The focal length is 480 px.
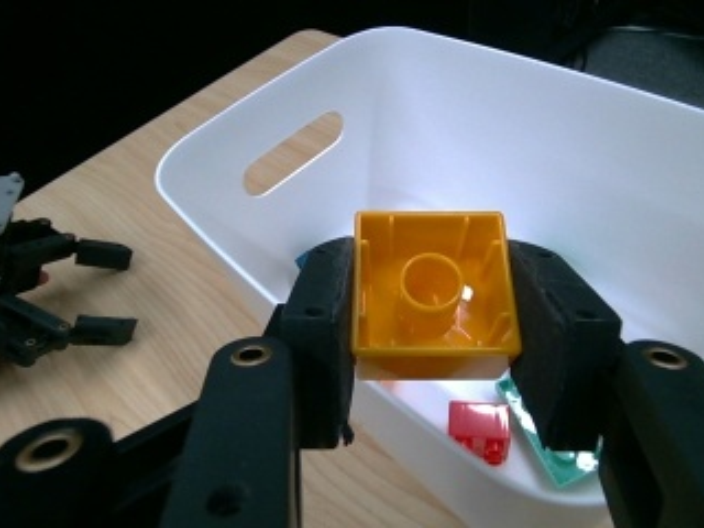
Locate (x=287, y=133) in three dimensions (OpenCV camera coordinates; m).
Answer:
(-0.040, -0.082, 0.303)

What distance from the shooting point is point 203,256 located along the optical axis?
42.1 cm

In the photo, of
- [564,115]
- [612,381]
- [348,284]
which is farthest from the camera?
[564,115]

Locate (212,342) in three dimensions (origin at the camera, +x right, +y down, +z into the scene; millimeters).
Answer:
(-102, 57, 360)

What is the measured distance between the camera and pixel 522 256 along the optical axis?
0.094 meters

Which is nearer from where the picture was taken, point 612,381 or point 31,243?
point 612,381

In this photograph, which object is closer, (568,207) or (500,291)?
(500,291)

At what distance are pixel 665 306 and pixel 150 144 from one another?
1.723ft

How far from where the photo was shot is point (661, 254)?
244mm

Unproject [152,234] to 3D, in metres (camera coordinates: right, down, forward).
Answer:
(-0.182, -0.027, 0.454)

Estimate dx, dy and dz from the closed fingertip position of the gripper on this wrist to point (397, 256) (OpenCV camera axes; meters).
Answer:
(-0.007, -0.008, 0.004)

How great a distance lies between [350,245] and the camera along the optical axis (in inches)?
4.10

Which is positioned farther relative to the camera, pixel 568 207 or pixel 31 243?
pixel 31 243

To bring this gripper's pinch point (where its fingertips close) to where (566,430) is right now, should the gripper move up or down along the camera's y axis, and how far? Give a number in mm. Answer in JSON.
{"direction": "down", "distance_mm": 21}

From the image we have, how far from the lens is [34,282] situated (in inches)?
15.63

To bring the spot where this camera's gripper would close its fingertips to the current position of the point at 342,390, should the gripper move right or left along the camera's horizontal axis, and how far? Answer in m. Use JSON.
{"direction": "left", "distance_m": 0.019}

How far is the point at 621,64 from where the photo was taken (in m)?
1.498

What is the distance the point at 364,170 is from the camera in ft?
1.187

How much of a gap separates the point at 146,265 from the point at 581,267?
0.352 meters

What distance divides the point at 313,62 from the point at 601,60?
161.8 cm

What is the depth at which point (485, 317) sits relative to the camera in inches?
4.05

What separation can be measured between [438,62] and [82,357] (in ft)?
1.098

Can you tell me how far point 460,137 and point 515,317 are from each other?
0.244m

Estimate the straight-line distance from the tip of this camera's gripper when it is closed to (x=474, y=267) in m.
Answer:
0.013

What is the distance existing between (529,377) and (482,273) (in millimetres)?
29

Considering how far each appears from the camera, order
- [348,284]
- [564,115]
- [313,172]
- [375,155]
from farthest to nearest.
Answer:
[375,155] → [313,172] → [564,115] → [348,284]

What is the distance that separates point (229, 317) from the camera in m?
0.371
